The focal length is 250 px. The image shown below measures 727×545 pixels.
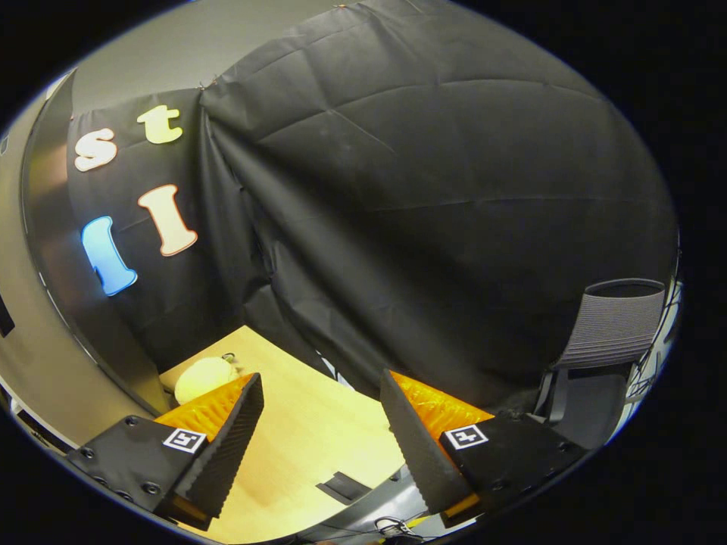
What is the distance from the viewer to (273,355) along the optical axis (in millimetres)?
594

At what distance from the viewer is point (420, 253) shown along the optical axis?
63.3 centimetres

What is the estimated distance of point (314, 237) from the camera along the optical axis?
2.573 feet

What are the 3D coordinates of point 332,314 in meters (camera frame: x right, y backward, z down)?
(-0.115, -0.910, 0.183)

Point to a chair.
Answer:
(606,333)

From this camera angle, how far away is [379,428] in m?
0.338

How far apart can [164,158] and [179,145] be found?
11.3cm

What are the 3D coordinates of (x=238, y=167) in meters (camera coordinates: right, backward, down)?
(-0.485, -0.799, -0.493)

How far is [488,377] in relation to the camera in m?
0.697

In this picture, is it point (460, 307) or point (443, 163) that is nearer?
point (443, 163)

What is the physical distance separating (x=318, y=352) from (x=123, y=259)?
897mm

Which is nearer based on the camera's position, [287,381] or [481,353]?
[287,381]

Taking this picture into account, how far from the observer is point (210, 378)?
0.393 m

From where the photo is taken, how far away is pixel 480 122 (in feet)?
1.249

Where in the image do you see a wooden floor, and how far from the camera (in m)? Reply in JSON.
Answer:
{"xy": [296, 454], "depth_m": 0.296}

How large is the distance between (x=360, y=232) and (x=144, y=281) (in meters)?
0.770

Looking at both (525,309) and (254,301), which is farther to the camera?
(254,301)

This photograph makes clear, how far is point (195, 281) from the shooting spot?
2.561 feet

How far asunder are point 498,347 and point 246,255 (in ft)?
3.350
